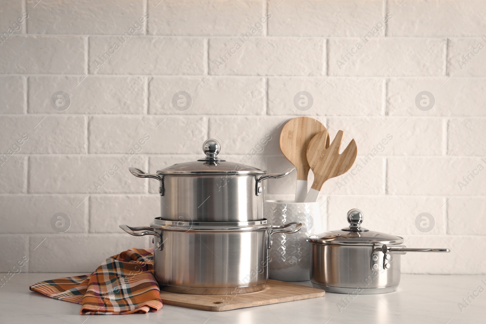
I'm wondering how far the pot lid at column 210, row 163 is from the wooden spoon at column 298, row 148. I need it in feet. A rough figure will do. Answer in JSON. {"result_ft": 1}
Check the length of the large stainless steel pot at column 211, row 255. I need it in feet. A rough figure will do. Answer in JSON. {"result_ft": 1}
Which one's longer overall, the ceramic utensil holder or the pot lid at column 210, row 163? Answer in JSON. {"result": "pot lid"}
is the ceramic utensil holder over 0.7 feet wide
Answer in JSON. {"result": false}
